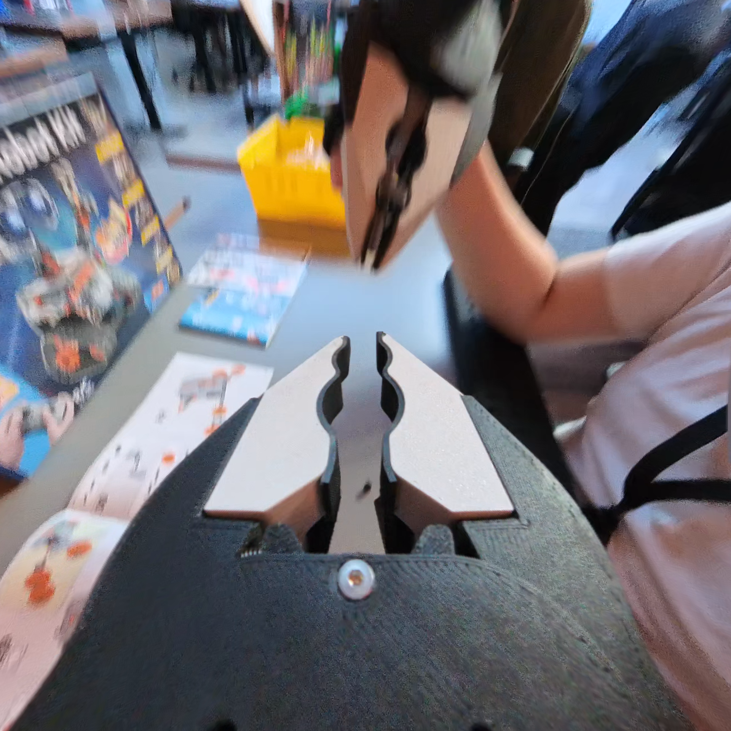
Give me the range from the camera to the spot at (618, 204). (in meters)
Roughly 2.501 m from the viewpoint.
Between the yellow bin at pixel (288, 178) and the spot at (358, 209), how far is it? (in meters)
It's about 0.472 m.
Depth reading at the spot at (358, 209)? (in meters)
It's 0.160 m away.
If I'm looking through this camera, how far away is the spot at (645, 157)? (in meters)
It's roughly 3.276 m from the lens.
